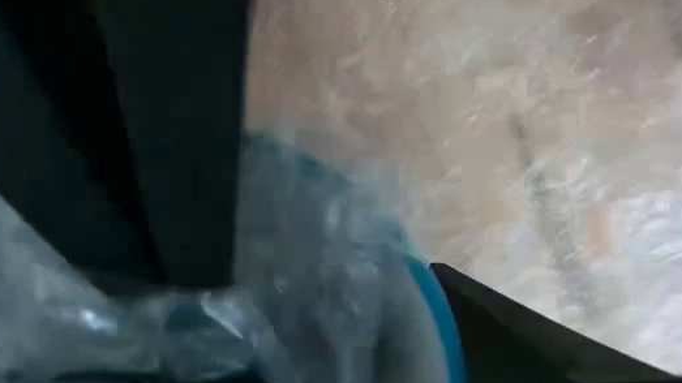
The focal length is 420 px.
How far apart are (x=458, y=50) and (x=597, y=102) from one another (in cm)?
5.9

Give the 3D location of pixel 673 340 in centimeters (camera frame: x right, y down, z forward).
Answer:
(13.6, 6.1, 17.7)

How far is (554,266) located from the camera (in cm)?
17.1

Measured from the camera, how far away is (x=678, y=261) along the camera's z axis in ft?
0.580

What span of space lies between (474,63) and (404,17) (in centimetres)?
3.2

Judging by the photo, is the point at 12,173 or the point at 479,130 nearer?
the point at 12,173

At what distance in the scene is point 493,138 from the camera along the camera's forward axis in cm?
16.8

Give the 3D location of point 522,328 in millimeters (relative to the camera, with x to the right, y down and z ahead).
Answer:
(30, 23, 71)

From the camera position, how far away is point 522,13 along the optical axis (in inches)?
6.62

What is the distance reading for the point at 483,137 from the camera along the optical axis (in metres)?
0.167

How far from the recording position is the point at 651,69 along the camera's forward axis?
174mm

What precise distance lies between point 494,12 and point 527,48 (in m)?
0.019

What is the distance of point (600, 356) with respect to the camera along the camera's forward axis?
6.3cm

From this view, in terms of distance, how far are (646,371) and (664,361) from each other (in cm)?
15.4

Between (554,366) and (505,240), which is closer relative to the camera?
(554,366)

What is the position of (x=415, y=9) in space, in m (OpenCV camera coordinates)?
(0.028, -0.068, 0.164)

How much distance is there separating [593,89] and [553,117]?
0.020m

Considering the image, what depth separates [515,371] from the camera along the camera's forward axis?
0.069m

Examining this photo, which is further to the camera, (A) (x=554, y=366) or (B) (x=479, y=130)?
(B) (x=479, y=130)

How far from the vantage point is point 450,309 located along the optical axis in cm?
9.3

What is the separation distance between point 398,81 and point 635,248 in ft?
0.383
